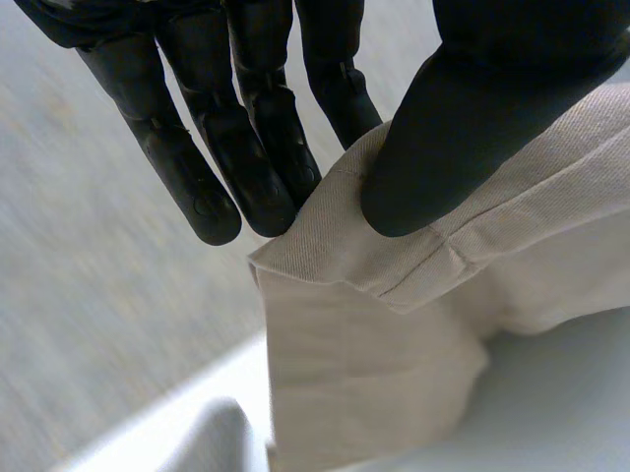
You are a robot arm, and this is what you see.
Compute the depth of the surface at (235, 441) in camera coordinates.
34 cm or so.
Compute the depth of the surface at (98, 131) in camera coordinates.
50 cm or so.
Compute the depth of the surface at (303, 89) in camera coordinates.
60 cm or so.
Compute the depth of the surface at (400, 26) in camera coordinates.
65 cm or so.
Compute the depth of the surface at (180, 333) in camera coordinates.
56 cm or so.
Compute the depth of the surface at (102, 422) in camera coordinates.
53 cm or so.
